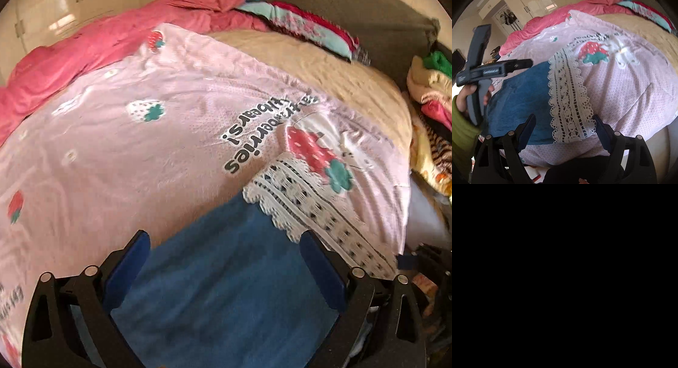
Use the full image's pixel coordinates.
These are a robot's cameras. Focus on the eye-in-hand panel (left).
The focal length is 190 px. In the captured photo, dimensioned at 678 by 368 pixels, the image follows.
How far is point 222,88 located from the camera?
27.9 cm

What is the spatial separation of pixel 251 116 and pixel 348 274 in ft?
0.739

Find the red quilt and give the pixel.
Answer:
[57,61]

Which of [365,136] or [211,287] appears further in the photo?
[365,136]

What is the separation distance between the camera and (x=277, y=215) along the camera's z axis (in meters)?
0.161

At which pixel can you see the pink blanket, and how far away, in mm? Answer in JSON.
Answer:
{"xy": [109, 146], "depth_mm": 223}

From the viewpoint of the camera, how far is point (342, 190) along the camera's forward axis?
0.181 meters

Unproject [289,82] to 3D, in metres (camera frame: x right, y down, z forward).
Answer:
(0.127, -0.199, 0.314)

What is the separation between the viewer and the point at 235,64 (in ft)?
1.090

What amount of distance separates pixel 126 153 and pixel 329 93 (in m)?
0.406

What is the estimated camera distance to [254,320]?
116mm

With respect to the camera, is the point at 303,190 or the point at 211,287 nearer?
the point at 211,287

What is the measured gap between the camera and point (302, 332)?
0.110 meters

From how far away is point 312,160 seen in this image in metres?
0.203

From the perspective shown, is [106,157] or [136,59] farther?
[136,59]

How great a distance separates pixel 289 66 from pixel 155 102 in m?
0.362

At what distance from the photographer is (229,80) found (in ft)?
0.977

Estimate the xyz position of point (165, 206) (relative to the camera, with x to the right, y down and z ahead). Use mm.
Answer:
(-62, 23, 185)

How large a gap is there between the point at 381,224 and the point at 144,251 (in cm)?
24.6
